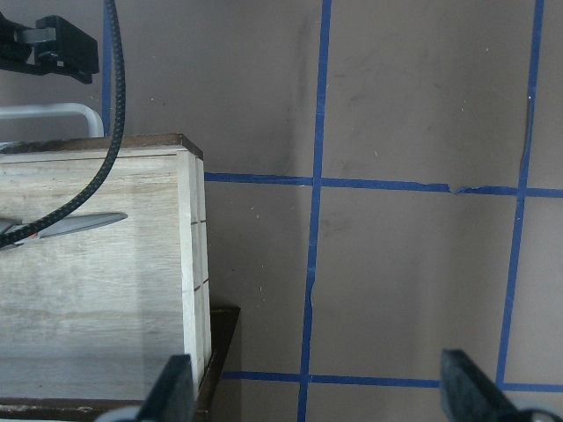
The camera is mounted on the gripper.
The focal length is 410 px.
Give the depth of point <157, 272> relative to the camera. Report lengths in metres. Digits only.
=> 0.359
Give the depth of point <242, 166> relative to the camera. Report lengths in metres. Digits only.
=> 0.469
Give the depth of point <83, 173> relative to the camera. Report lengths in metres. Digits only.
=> 0.356
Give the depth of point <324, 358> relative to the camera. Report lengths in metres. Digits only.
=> 0.493
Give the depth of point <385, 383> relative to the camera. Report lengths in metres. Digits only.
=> 0.497
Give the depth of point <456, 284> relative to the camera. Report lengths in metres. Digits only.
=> 0.483
